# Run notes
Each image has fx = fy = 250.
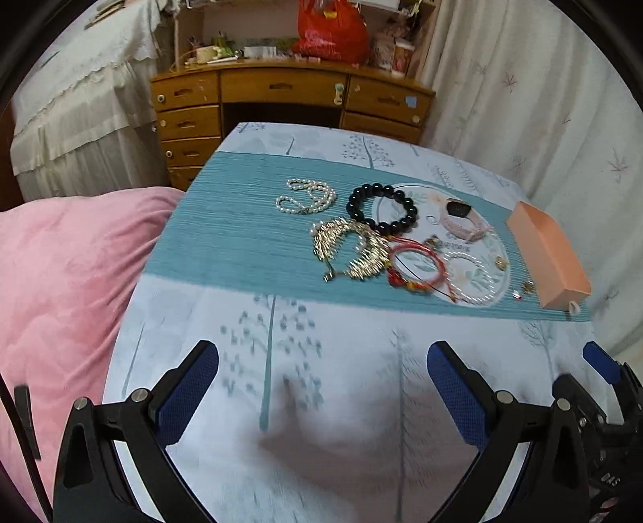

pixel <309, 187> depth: 289 mm.
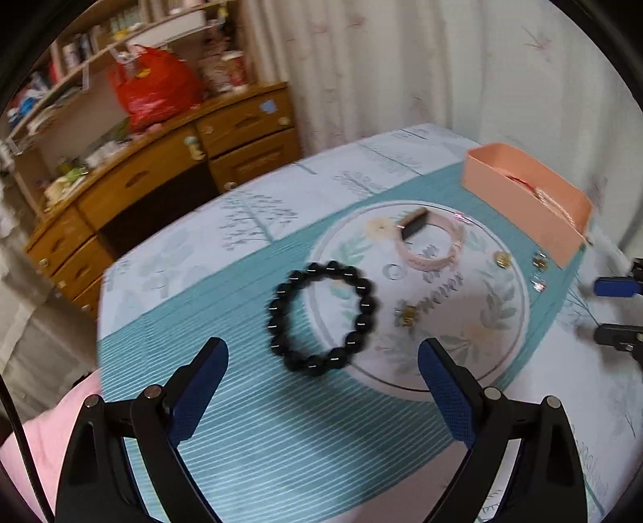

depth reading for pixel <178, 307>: 210 mm.
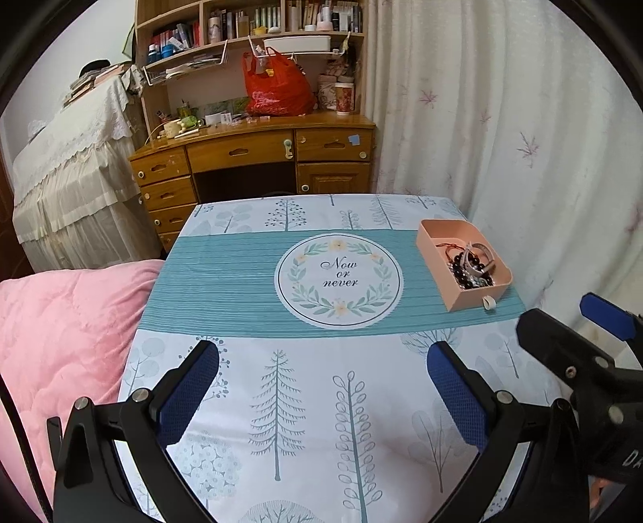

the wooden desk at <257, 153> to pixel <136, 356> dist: 937 mm.
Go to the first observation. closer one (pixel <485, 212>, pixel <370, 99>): Pixel <485, 212>.
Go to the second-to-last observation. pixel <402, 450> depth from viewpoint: 118 mm.
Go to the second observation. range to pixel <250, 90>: 674 mm.
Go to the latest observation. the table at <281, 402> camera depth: 255 mm.
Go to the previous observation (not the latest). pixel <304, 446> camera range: 129 mm.
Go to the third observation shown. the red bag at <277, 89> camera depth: 855 mm.
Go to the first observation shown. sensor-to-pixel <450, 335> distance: 199 mm.
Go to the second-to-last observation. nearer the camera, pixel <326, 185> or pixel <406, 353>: Pixel <406, 353>.
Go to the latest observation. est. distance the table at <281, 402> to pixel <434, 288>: 285 mm.
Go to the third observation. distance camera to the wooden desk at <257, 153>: 961 mm.
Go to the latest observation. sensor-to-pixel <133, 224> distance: 1058 mm.
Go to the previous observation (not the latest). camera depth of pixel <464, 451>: 107 mm.
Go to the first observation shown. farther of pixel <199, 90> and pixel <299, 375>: Pixel <199, 90>.
